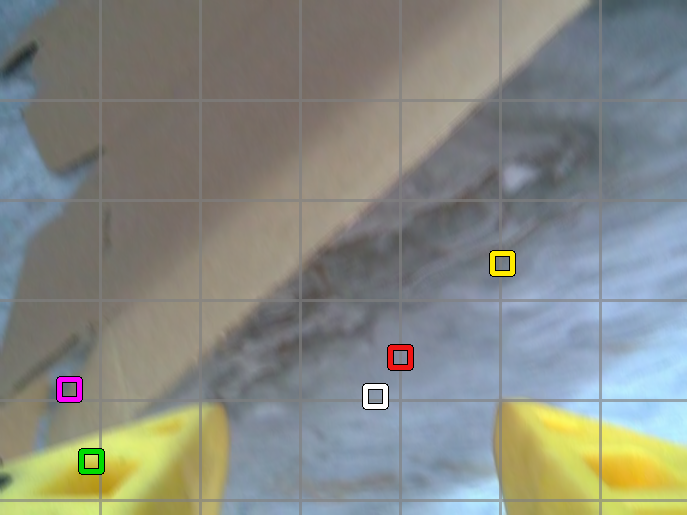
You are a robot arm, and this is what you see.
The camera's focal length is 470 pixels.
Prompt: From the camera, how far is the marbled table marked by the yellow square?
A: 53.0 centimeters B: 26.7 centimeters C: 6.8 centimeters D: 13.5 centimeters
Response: B: 26.7 centimeters

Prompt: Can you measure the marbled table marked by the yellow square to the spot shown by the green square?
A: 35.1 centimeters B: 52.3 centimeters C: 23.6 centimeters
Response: C: 23.6 centimeters

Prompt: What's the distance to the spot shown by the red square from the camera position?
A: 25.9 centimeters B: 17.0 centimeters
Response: A: 25.9 centimeters

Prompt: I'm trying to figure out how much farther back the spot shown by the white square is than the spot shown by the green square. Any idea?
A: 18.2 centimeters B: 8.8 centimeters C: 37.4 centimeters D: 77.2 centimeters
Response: A: 18.2 centimeters

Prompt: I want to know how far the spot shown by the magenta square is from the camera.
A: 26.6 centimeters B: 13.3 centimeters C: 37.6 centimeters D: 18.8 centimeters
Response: A: 26.6 centimeters

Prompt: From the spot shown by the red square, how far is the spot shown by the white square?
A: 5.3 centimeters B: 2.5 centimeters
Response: B: 2.5 centimeters

